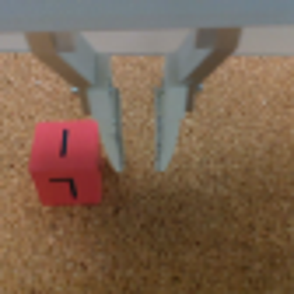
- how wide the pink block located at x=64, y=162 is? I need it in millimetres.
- 36 millimetres or so.
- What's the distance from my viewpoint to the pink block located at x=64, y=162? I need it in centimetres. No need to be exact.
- Roughly 19 centimetres from the viewpoint.
